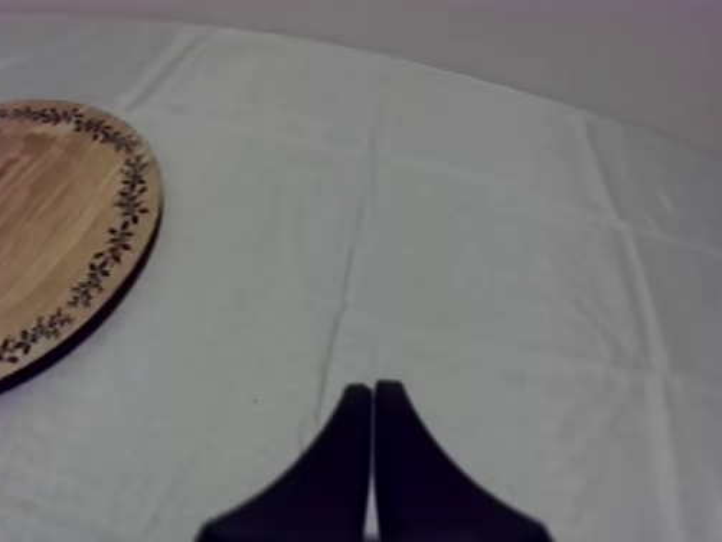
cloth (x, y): column 544, row 260
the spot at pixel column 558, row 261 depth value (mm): 411
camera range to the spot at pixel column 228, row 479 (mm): 254
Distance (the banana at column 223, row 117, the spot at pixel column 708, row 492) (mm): Can't see any banana.
